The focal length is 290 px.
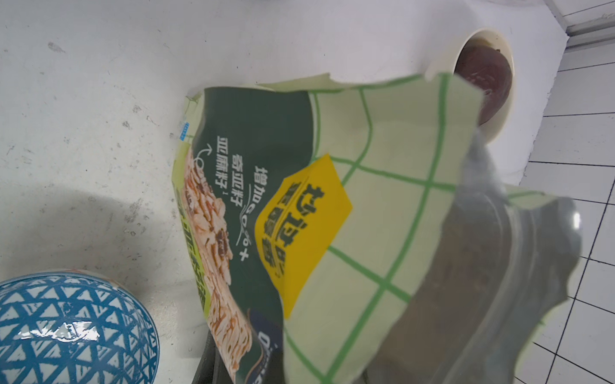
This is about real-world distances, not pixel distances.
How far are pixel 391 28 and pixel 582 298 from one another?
47.0 centimetres

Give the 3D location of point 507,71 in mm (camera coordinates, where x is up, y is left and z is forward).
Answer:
(111, -194, 307)

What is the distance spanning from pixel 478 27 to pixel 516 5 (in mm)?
89

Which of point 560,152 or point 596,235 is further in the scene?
point 560,152

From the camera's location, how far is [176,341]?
24.5cm

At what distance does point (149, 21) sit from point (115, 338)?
20.7cm

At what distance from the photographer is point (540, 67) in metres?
0.49

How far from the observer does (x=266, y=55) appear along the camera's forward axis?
25.2 centimetres

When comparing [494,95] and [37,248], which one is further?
[494,95]

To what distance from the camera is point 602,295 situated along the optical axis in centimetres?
45.7

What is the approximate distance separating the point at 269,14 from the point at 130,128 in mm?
146

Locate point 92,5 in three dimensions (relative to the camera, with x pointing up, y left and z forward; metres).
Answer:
(0.118, 0.145, 0.183)

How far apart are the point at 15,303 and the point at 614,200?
27.64 inches

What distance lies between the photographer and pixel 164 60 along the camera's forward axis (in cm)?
21.0

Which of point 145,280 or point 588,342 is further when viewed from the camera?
point 588,342

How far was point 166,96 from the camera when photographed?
0.21 metres

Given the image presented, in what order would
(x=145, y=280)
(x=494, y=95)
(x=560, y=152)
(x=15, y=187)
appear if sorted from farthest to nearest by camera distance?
(x=560, y=152) → (x=494, y=95) → (x=145, y=280) → (x=15, y=187)

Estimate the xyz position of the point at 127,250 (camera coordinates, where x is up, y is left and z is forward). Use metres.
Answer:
(-0.044, 0.142, 0.215)

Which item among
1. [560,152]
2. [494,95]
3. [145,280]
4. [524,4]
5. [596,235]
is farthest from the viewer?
[560,152]

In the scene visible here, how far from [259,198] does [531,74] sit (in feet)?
1.79

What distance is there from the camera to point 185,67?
21.8 cm

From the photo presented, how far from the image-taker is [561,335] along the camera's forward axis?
0.48 m

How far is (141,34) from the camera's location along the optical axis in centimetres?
20.0
